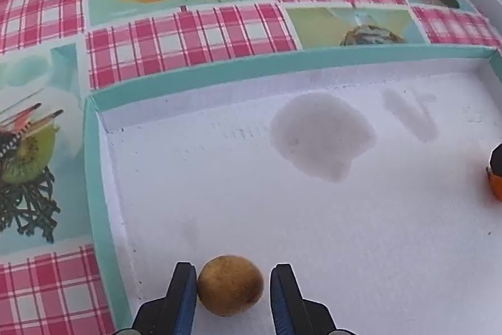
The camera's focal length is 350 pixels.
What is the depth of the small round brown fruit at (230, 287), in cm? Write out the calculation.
Physical span ≈ 2.3 cm
Edges: (213, 258), (244, 310)
Span in the image = √((244 - 213)² + (310 - 258)²) = 61 px
Distance from the camera = focal length · physical span / span in the image = 350 · 2.3 / 61 = 13.2 cm
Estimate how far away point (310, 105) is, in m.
0.178
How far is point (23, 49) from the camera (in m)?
0.167
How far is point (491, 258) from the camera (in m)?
0.159
